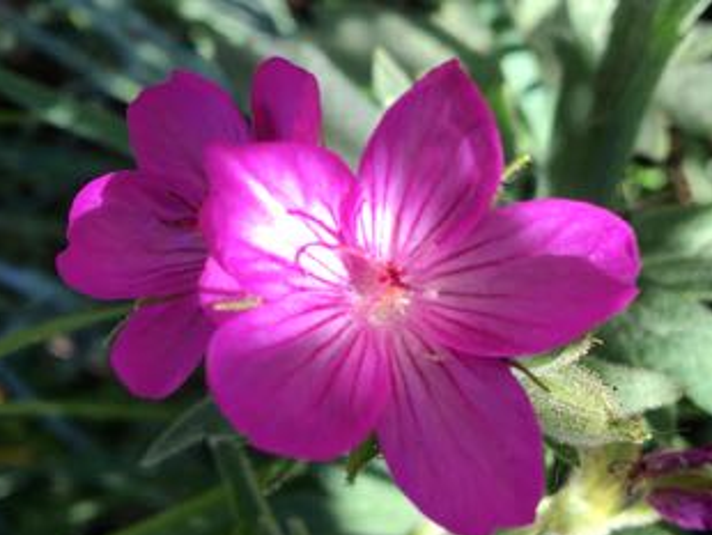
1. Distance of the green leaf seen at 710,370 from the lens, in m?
0.181 m.
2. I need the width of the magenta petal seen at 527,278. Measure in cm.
0.9 cm.
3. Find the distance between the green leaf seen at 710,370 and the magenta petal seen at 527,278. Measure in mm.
38 mm.
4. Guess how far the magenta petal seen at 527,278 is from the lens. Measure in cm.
14.7 cm.
